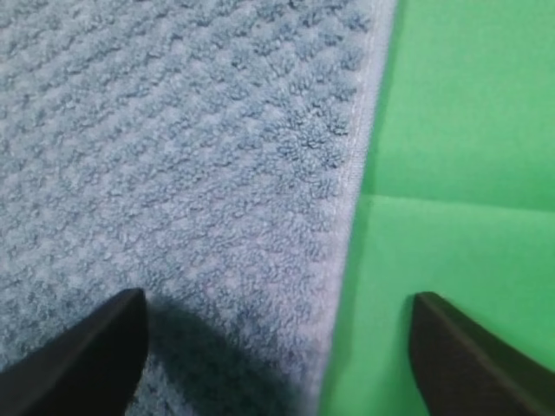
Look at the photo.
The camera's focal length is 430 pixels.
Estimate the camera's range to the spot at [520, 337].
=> That's 12 cm.
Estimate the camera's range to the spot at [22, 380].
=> That's 7 cm.
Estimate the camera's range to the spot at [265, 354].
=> That's 13 cm.
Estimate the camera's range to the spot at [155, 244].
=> That's 13 cm.
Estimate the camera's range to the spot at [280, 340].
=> That's 13 cm.
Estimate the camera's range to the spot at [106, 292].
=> That's 13 cm.
